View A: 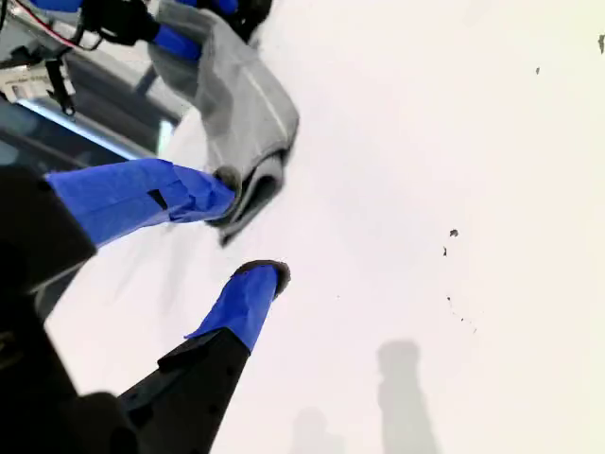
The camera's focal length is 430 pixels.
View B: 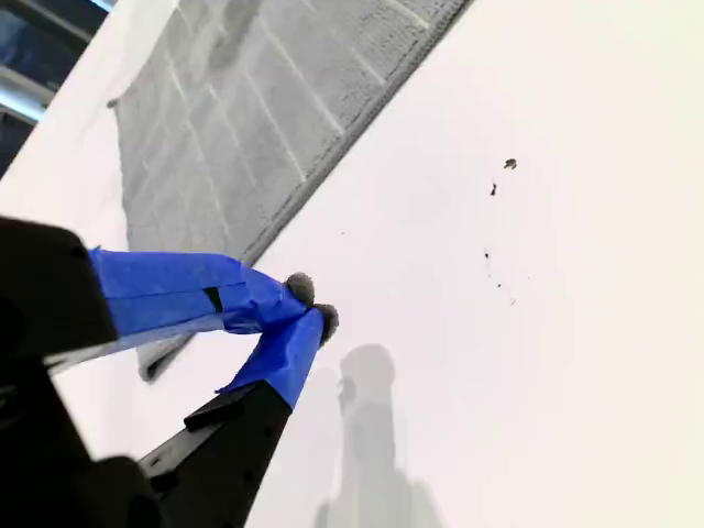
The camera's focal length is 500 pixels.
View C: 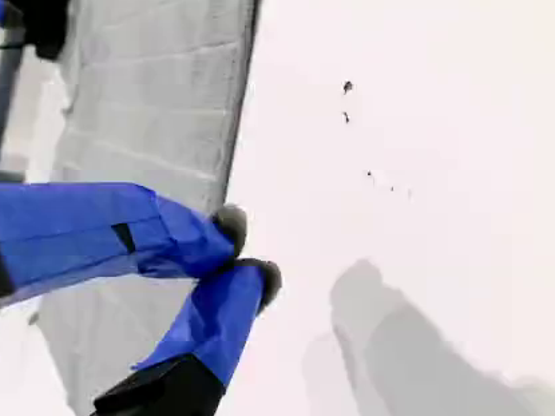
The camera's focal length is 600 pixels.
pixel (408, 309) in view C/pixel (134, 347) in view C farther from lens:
Pixel (134, 347) in view C
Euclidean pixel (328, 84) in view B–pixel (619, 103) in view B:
5.3in
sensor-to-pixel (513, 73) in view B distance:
6.5in
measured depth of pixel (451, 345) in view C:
5.2in
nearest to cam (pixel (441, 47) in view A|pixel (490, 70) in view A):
Pixel (490, 70) in view A
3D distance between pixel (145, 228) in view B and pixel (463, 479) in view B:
10.8in
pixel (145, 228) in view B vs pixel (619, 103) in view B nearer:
Pixel (619, 103) in view B
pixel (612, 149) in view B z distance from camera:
5.3in
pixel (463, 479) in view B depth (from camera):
5.3in
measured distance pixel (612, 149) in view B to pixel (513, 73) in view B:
1.9in
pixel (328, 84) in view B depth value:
9.1in
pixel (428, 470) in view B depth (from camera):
5.6in
